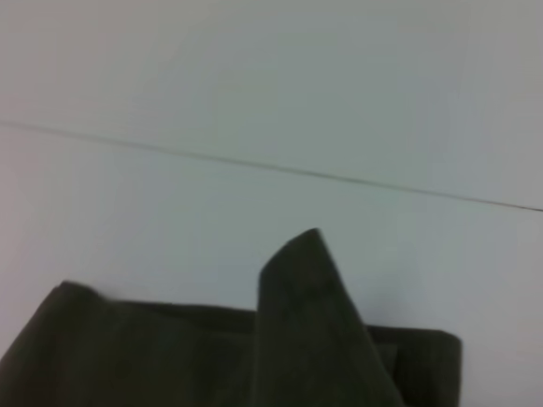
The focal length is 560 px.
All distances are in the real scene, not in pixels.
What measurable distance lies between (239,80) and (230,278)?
219 millimetres

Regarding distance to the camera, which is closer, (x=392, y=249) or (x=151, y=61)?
(x=392, y=249)

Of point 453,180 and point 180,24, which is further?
point 180,24

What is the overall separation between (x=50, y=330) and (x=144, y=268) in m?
0.07

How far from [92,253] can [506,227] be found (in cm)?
26.9

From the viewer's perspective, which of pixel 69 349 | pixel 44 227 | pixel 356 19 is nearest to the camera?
pixel 69 349

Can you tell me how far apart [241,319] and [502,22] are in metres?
0.34

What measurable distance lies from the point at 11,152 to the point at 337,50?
30.5 centimetres

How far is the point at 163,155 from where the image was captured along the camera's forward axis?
17.91 inches

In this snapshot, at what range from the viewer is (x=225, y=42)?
0.56 metres

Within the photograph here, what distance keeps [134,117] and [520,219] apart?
329 millimetres

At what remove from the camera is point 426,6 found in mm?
515

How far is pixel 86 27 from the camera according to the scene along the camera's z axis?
0.66m

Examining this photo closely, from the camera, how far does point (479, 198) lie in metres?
0.34

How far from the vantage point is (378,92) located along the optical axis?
0.44 m

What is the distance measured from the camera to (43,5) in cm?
73.6

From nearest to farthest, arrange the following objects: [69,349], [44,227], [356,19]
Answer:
[69,349], [44,227], [356,19]

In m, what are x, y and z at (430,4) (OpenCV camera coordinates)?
(0.145, -0.181, 0.515)

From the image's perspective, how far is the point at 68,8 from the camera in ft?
2.33

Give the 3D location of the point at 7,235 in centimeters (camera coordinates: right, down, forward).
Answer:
(-20.0, 2.4, 43.6)

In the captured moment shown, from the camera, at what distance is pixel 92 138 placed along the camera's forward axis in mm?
500

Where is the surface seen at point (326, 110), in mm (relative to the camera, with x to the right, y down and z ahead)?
(43, -73, 444)
